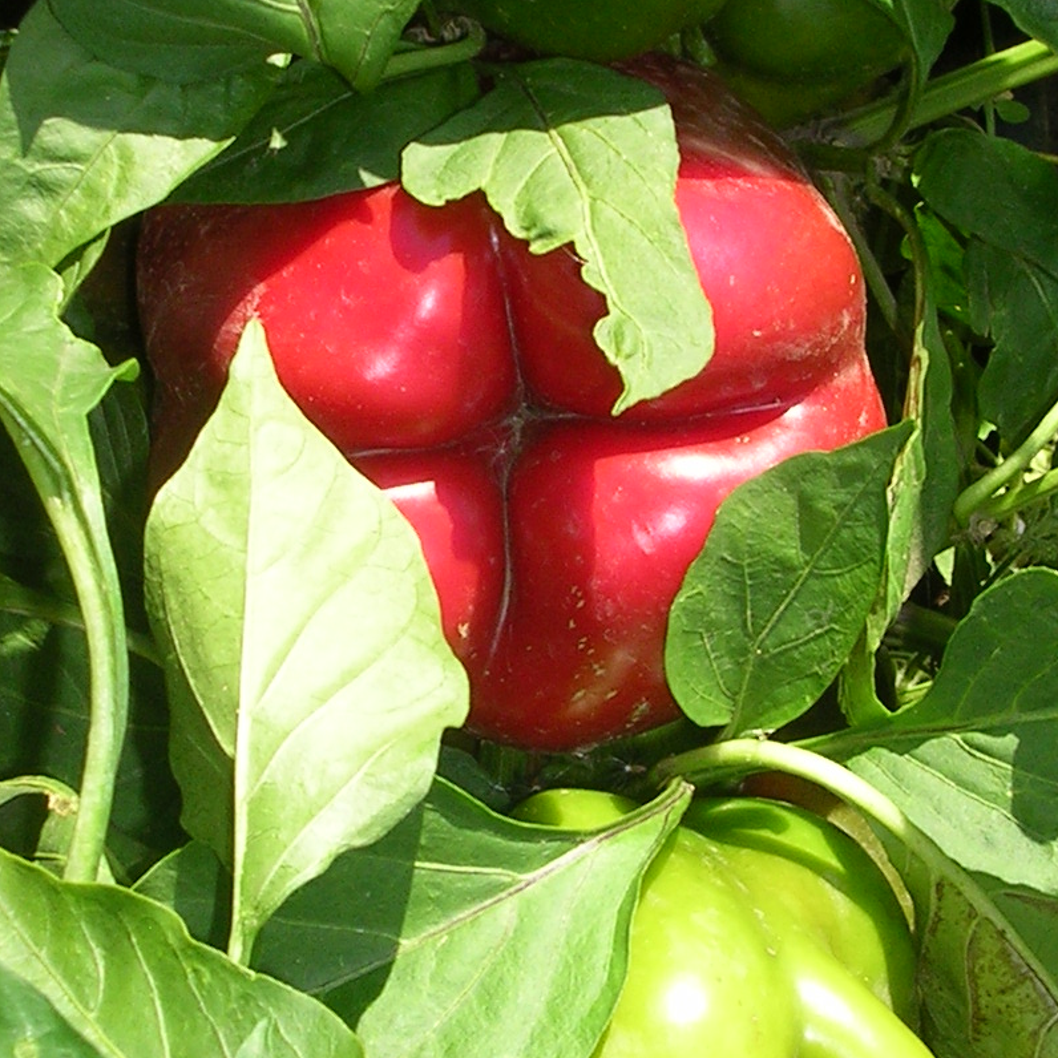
The green stem at column 96, row 628 is at a depth of 317 millimeters.
Seen from the camera, pixel column 465, row 871 lies at a depth of 353 millimeters.
The hidden red pepper at column 530, row 402 sits 386 millimeters from the camera.
Pixel column 740, row 265 is at a depth of 370 millimeters.
From where the picture was taken, pixel column 189, row 8 is about 340 millimeters away.
From the lens, pixel column 113, row 15 is about 338 millimeters away.
